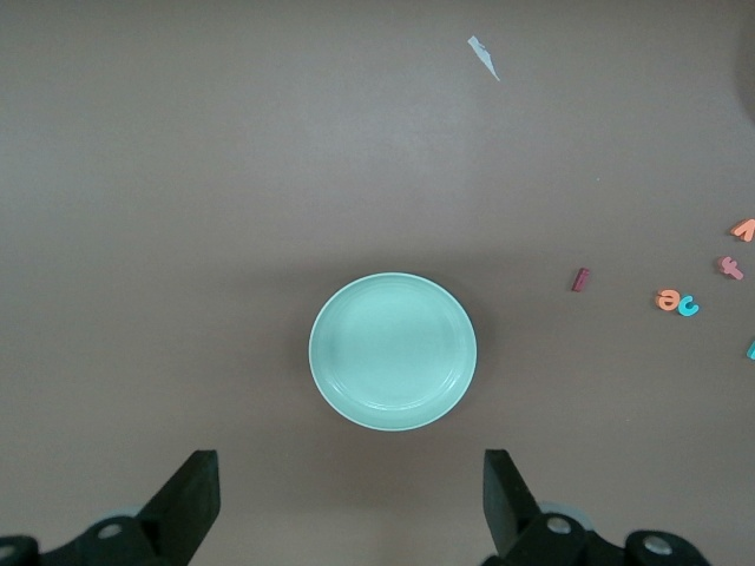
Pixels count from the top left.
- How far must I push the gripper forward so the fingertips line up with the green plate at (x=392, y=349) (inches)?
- To be level with the green plate at (x=392, y=349), the gripper must still advance 15.4 in.
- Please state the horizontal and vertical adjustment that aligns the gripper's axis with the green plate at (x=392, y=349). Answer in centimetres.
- The alignment correction needed for the green plate at (x=392, y=349) in the end effector's frame is 2.3 cm right and 4.7 cm down.
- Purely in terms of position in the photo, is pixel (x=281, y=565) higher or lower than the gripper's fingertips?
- Pixel (x=281, y=565) is lower in the photo.
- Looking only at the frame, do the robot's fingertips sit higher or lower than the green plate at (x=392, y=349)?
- In the frame, the robot's fingertips appear lower than the green plate at (x=392, y=349).
